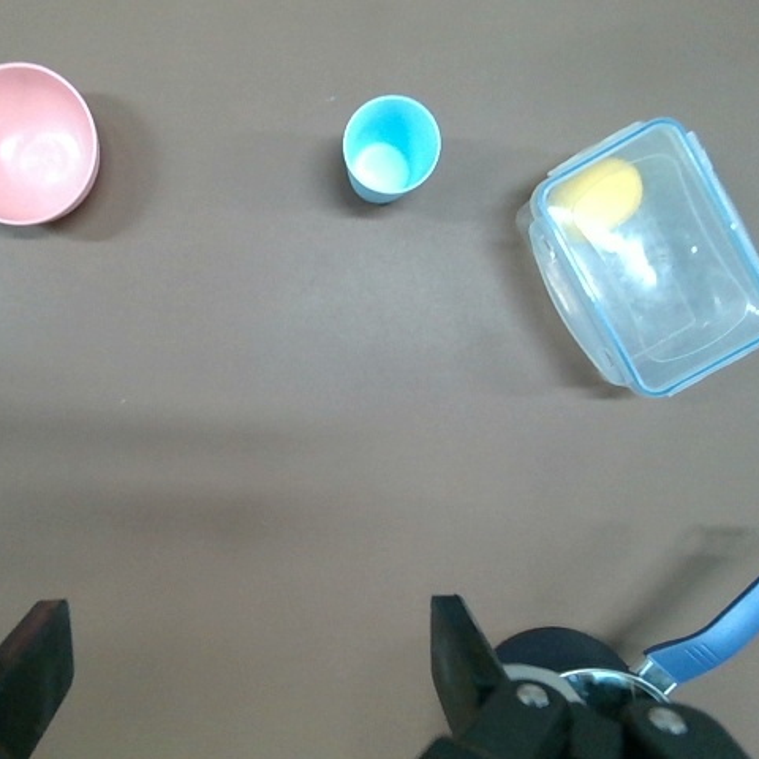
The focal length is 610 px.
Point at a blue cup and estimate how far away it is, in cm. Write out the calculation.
Location: (392, 135)
Opposite edges: (347, 168), (435, 124)
Size in pixels = sqrt((435 - 347)^2 + (168 - 124)^2) = 98 px
Actual size ≈ 8.5 cm
Depth = focal length * actual size / size in pixels = 610 * 8.5 / 98 = 52.9 cm
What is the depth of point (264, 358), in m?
0.577
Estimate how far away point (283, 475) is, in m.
0.583
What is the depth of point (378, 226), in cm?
56.5
